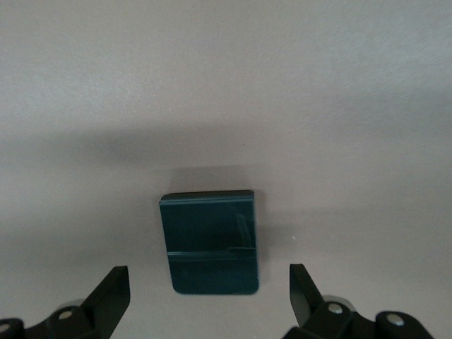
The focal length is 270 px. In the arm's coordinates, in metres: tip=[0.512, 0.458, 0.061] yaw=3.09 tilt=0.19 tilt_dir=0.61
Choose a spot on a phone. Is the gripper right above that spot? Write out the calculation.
Phone: at (210, 242)
Spot straight below the gripper: (220, 238)
Offset right in the picture ~ -0.008 m
Offset up in the picture ~ -0.003 m
Picture right, in the arm's axes = (cos(yaw), sin(yaw)) = (cos(3.09), sin(3.09)) = (-0.999, 0.052)
Picture up, in the arm's axes = (-sin(yaw), cos(yaw)) = (-0.052, -0.999)
Move = offset right * picture right + offset up * picture up = -0.008 * (-0.999, 0.052) + (-0.003) * (-0.052, -0.999) = (0.008, 0.003) m
New position = tip + move = (0.512, 0.458) + (0.008, 0.003) = (0.520, 0.461) m
Length of the move = sqrt(0.008**2 + 0.003**2) = 0.009 m
Lined up (within 0.02 m)? 0.009 < 0.02, so yes
